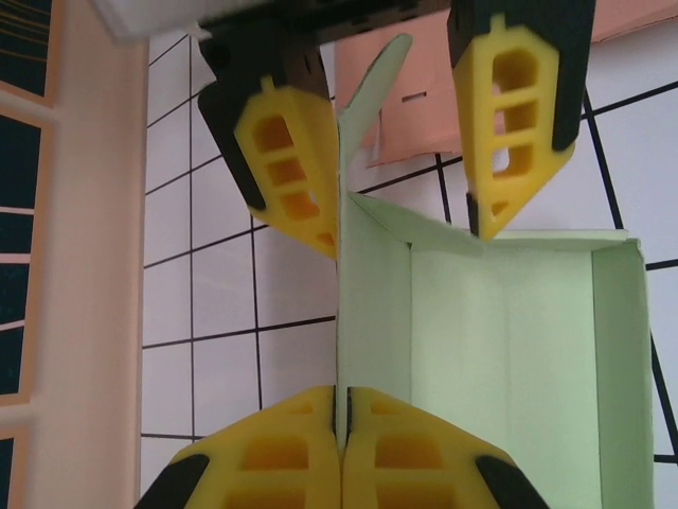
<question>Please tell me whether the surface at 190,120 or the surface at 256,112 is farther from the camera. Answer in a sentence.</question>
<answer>Between the surface at 190,120 and the surface at 256,112, the greater distance from the camera belongs to the surface at 190,120.</answer>
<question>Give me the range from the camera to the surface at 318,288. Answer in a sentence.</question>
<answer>The surface at 318,288 sits 365 millimeters from the camera.</answer>
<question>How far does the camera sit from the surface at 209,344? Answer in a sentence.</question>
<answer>The surface at 209,344 has a depth from the camera of 438 millimeters.</answer>
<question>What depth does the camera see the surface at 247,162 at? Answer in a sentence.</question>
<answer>Along the camera's viewing axis, the surface at 247,162 is 121 millimeters out.</answer>
